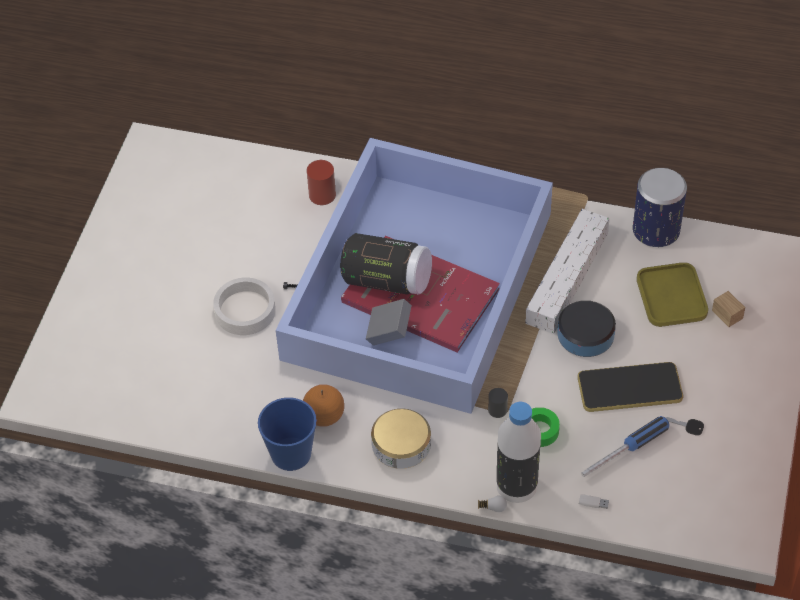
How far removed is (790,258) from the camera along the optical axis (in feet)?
9.216

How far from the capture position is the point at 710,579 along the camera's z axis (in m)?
3.458

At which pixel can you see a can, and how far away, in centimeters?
(586, 328), 269.2 centimeters

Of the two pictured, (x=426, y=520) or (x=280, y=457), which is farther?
(x=426, y=520)

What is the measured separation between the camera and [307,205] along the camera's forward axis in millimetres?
2898

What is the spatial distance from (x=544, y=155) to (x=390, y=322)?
1.528 metres

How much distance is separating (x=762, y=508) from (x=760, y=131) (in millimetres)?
1782

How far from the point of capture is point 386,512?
3565 millimetres

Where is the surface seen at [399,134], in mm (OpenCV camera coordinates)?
(-1, -379, 4178)

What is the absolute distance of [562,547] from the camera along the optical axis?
11.509ft

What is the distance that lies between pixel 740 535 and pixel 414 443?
469mm

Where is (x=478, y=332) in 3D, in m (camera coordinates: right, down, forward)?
(0.117, 0.049, 2.732)

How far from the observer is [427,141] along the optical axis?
4.162m

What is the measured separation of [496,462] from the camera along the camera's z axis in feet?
8.513

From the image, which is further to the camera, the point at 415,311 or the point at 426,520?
the point at 426,520

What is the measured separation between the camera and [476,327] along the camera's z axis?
2.738 metres

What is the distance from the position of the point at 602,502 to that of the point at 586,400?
0.562 ft

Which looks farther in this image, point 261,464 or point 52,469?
point 261,464
